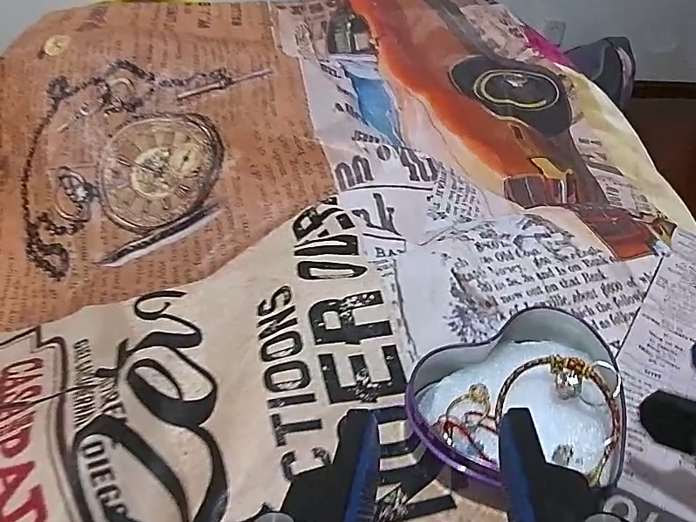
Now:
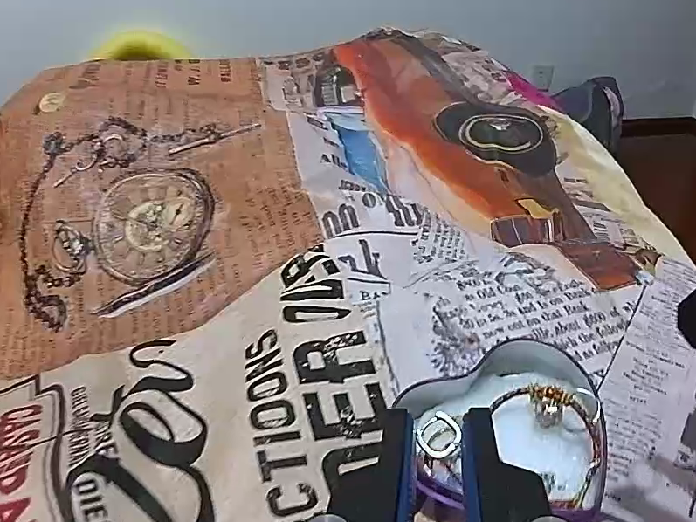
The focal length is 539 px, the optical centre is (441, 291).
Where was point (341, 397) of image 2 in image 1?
[357, 359]
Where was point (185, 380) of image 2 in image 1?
[194, 335]
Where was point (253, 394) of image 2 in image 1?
[267, 354]
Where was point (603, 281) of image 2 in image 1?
[621, 250]
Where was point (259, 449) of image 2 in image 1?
[273, 412]
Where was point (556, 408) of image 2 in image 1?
[576, 379]
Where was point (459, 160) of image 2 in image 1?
[474, 115]
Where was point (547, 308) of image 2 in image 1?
[565, 274]
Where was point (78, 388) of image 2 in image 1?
[80, 340]
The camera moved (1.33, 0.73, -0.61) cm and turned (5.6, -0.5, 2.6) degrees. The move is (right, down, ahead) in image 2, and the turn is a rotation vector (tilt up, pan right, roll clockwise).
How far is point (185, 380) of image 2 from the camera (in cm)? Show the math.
Match in image 1: (194, 335)
Lens distortion: too large to triangulate
Depth by eye ~ 29.6 cm
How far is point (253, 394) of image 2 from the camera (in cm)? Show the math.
Match in image 1: (267, 354)
Lens distortion: too large to triangulate
Depth by eye ~ 25.9 cm
